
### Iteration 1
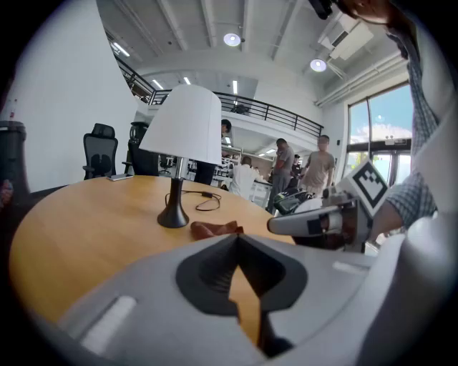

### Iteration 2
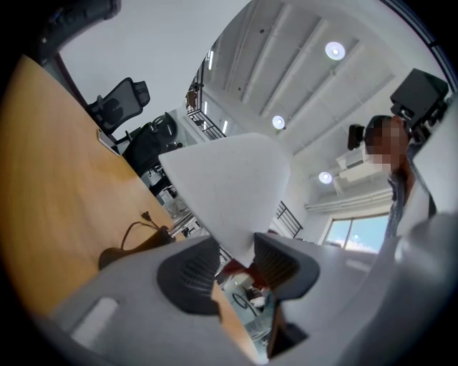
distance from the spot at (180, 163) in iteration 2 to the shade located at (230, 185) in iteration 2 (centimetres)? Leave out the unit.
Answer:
6
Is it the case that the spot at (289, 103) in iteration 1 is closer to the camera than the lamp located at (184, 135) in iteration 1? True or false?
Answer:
false
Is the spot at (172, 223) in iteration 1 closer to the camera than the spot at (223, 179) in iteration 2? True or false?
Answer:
false
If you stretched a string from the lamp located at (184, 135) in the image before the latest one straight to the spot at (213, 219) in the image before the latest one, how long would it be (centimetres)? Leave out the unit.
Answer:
29
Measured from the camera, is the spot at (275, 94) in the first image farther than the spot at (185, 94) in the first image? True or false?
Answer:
true
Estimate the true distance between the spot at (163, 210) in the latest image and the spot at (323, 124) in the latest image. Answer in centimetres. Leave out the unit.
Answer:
483
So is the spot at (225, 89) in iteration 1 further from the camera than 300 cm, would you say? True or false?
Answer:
true
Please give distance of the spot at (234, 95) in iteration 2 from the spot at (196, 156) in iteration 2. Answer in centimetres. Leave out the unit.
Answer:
604
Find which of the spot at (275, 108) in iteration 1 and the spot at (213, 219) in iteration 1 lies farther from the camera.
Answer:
spot at (275, 108) in iteration 1
